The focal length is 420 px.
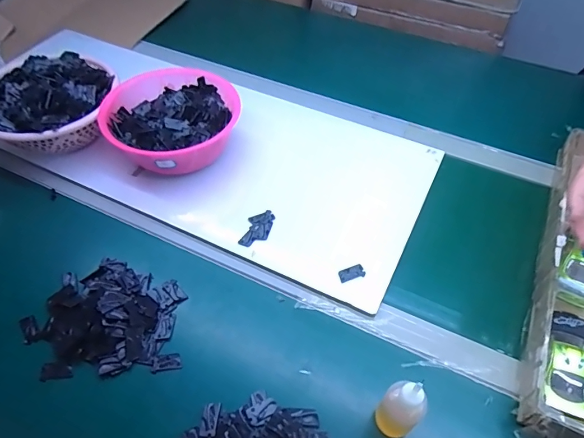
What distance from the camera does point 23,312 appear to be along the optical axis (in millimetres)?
516

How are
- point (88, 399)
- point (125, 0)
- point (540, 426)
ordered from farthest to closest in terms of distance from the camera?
point (125, 0), point (88, 399), point (540, 426)

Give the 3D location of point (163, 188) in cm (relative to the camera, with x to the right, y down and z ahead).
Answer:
(-19.5, -4.6, 63.6)

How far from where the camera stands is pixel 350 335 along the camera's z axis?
18.92 inches

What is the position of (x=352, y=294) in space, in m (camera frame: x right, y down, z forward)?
(0.073, 0.092, 0.507)

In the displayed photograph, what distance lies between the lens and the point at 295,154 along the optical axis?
604 mm

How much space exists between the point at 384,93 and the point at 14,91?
2.564 ft

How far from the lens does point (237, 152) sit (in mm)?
615

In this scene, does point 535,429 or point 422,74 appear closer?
point 535,429

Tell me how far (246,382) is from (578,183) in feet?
1.26

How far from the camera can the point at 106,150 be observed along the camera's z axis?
0.61 metres

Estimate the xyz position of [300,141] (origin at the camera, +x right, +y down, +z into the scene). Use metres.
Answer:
(0.012, -0.110, 0.609)

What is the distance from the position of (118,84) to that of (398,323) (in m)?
0.52

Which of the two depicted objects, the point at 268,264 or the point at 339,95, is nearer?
the point at 268,264

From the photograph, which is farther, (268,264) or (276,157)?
(276,157)

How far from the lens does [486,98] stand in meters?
0.99

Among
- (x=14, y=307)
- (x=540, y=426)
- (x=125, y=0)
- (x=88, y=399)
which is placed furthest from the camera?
(x=125, y=0)

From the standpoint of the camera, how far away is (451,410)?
431 mm

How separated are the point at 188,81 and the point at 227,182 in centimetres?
17.4

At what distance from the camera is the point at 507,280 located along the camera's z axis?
666mm

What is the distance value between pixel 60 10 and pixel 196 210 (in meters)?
0.61

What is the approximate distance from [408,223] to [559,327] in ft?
0.69

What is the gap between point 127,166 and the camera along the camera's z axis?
2.019 feet
